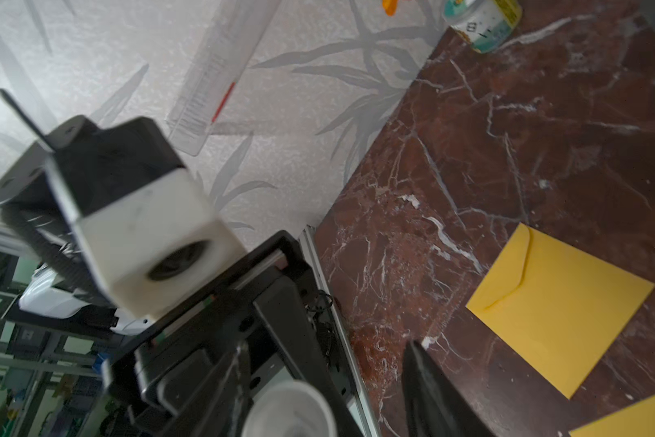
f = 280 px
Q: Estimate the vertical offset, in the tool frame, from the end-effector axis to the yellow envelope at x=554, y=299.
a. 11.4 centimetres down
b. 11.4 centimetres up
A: a.
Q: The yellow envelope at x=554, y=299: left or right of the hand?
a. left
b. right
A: b.
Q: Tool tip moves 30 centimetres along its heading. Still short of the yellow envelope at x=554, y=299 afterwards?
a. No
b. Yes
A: a.
